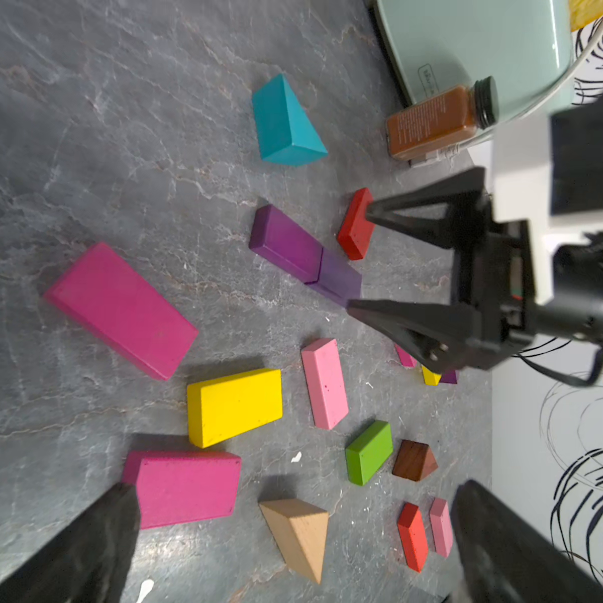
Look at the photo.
1. What is the distance that the fingertips are from the tan wedge?
136 millimetres
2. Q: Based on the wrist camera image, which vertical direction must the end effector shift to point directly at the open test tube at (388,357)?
open test tube not found
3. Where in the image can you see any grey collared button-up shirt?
not in the image
4. At which pixel can you see a magenta brick, and how far away, in millimetres?
(182,488), 165 millimetres
